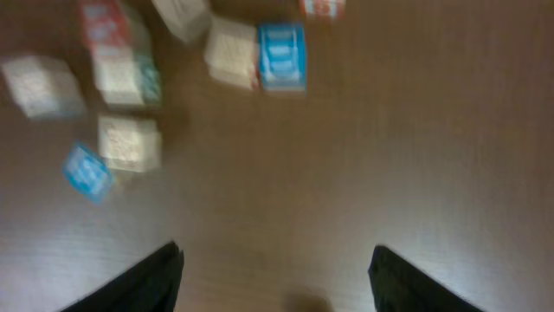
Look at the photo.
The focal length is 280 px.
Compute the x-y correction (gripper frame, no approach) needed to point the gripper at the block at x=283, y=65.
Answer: right 0.2 in, then up 1.9 in
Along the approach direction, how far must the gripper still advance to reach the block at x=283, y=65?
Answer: 4.9 in
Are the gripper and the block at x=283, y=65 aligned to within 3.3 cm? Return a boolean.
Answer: false
